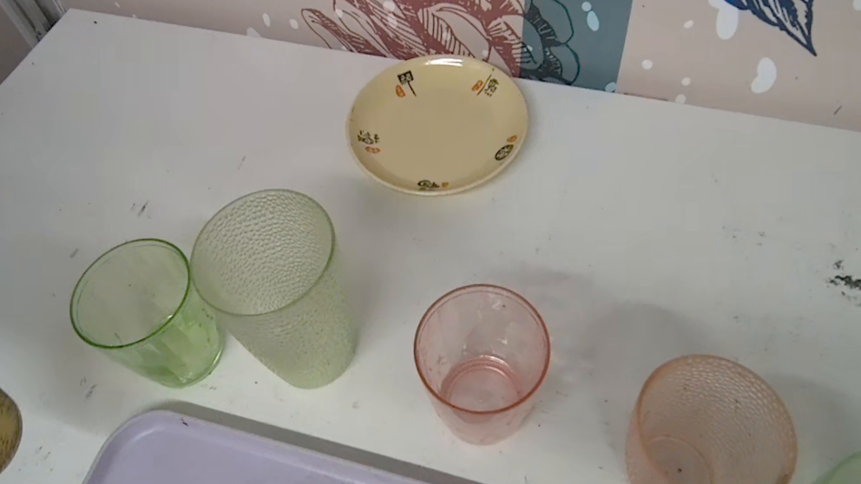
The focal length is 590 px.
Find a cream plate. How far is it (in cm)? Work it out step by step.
Location: (439, 117)
Edge pixels: (347, 133), (527, 118)
Size in the image = sqrt((527 - 347)**2 + (133 - 118)**2) = 181 px
Actual size ~ 15.1 cm
Distance = focal length * actual size / size in the image = 590 * 15.1 / 181 = 49.2 cm
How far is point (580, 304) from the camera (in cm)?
41.2
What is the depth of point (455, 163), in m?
0.481
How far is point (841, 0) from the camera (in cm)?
41.9
